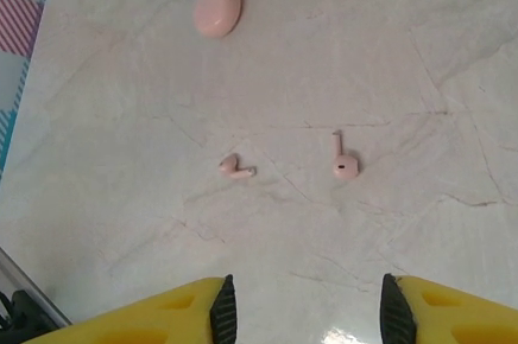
Give me the fingertip distance to the round pink disc near <219, 1>. In centimetres, please. Tell me briefly. -> About 32.4 cm.
In this picture, how far from the camera is the small pink earbud near <346, 165>? In centimetres, please. Answer in a sentence. -> It's 28.6 cm away.
Left or right: where is the small pink earbud near <346, 165> relative to the jaws? Tell me briefly. -> Right, I think.
